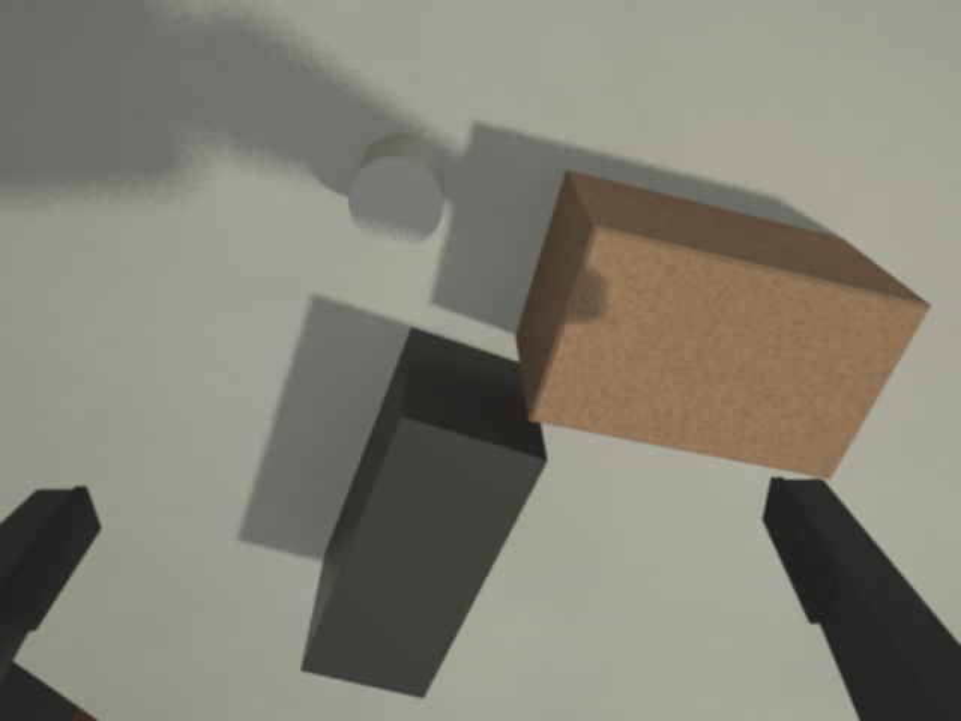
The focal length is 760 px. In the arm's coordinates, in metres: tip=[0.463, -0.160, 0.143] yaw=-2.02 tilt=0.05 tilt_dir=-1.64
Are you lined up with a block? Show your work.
Block: at (424, 515)
Going straight down, the gripper lands at: (437, 282)
Error right in the picture: about -0.004 m
Error up in the picture: about -0.035 m
Picture right, in the arm's axes = (cos(yaw), sin(yaw)) = (cos(-2.02), sin(-2.02)) = (-0.434, -0.901)
Picture up, in the arm's axes = (-sin(yaw), cos(yaw)) = (0.901, -0.434)
Move = error right * picture right + error up * picture up = -0.004 * (-0.434, -0.901) + (-0.035) * (0.901, -0.434) = (-0.030, 0.019) m
New position = tip + move = (0.463, -0.160) + (-0.030, 0.019) = (0.433, -0.141) m
Length of the move = sqrt((-0.030)^2 + 0.019^2) = 0.036 m
Lined up (within 0.02 m)? 0.036 >= 0.02, so no
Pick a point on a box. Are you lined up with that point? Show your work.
Box: at (707, 329)
Going straight down, the gripper lands at: (437, 282)
Error right in the picture: about 0.050 m
Error up in the picture: about 0.004 m
Picture right, in the arm's axes = (cos(yaw), sin(yaw)) = (cos(-2.02), sin(-2.02)) = (-0.434, -0.901)
Picture up, in the arm's axes = (-sin(yaw), cos(yaw)) = (0.901, -0.434)
Move = error right * picture right + error up * picture up = 0.050 * (-0.434, -0.901) + 0.004 * (0.901, -0.434) = (-0.018, -0.047) m
New position = tip + move = (0.463, -0.160) + (-0.018, -0.047) = (0.445, -0.207) m
Length of the move = sqrt((-0.018)^2 + (-0.047)^2) = 0.050 m
Lined up (within 0.02 m)? 0.050 >= 0.02, so no
